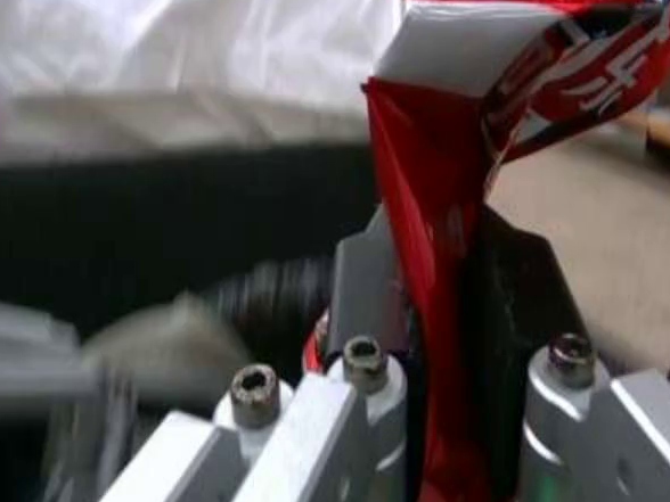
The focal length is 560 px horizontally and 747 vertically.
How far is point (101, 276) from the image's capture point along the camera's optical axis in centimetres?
53.9

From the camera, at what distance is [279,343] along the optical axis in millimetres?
209

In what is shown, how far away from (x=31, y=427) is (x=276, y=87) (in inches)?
15.71

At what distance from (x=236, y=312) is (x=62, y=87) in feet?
1.116

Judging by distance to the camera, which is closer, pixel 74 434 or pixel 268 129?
pixel 74 434

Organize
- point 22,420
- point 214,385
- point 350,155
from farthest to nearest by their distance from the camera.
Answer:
point 350,155, point 214,385, point 22,420

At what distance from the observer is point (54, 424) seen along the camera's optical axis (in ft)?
0.529

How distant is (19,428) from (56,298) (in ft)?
1.353

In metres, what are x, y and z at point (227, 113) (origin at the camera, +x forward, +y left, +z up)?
(0.539, 0.101, 0.099)

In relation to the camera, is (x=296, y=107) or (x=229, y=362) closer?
(x=229, y=362)

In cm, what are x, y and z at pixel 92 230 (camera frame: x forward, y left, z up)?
(52.9, 22.0, 1.5)

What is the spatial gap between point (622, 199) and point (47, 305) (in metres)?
1.614

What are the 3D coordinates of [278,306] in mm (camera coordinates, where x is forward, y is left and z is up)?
(208, 20, -15)

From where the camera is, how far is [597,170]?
1915 millimetres

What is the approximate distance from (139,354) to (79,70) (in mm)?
335

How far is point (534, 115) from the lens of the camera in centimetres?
9.9

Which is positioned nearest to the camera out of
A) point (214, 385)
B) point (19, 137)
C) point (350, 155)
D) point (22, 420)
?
point (22, 420)

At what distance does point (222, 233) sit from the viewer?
573 mm

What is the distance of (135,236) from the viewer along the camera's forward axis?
54.2 cm

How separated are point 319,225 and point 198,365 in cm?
42.3

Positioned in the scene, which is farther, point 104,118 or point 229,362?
point 104,118

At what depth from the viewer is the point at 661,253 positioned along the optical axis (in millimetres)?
1330

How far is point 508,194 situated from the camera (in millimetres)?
1651
